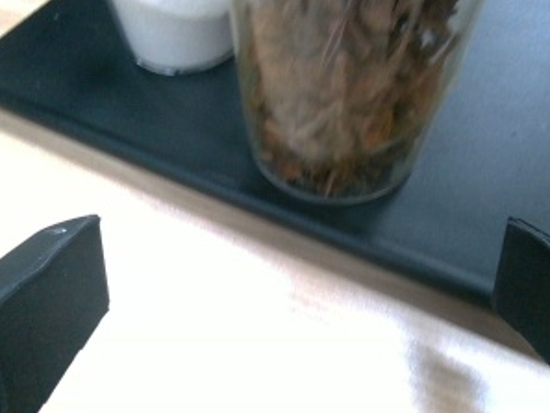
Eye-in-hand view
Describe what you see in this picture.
A clear glass container of dried brown, leafy-looking material and a container of something white stand on a dark tray on a pale surface.

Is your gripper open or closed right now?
My gripper is open.

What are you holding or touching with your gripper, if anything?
Nothing

What's the depth to pixel 512,304?
8.8 cm.

the point @ 347,91 or pixel 65,36 nearer to camera
The point @ 347,91.

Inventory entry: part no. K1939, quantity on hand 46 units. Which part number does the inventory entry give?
K1939

